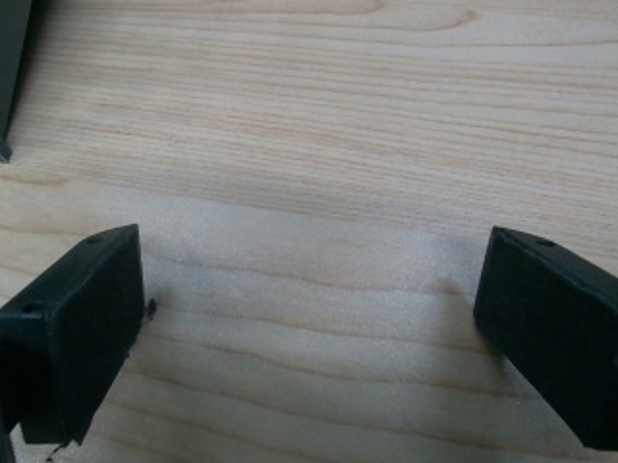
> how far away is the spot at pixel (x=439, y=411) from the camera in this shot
about 0.095 metres
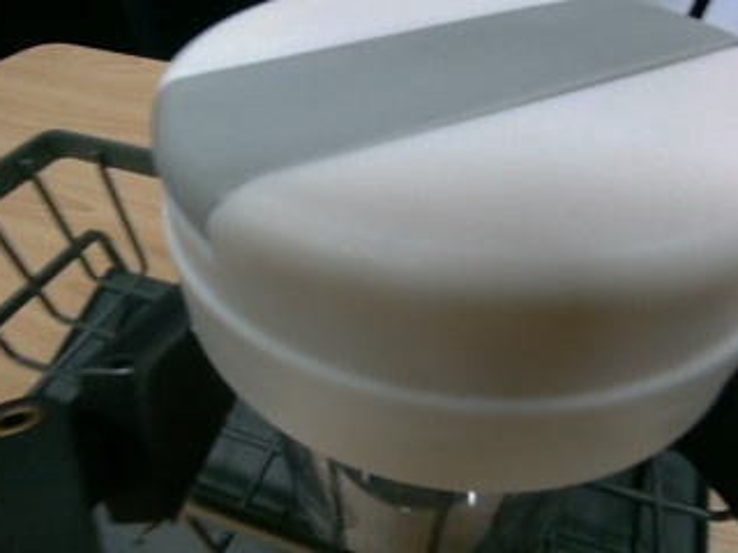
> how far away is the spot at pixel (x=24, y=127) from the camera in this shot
about 0.377 metres
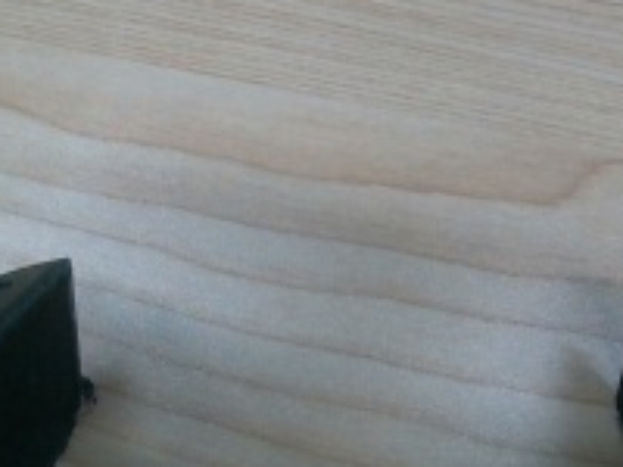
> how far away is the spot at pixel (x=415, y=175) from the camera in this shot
about 0.123 metres
